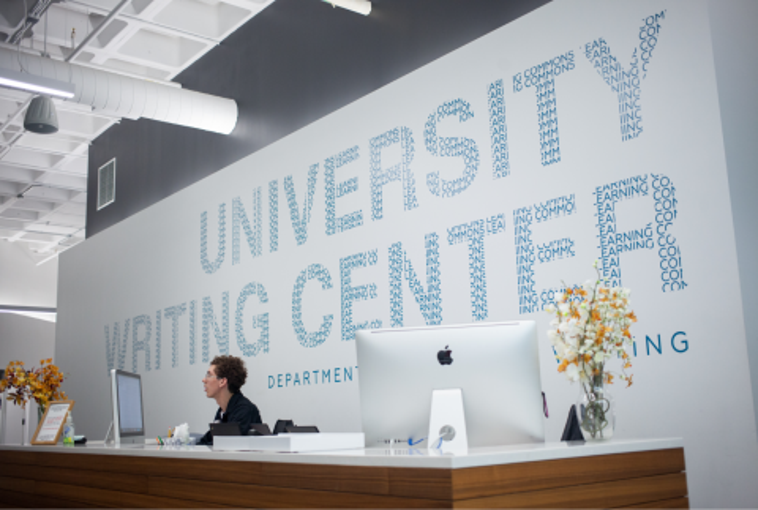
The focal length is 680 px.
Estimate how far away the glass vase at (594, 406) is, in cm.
204.1
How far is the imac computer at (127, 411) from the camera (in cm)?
347.5
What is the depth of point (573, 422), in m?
2.260
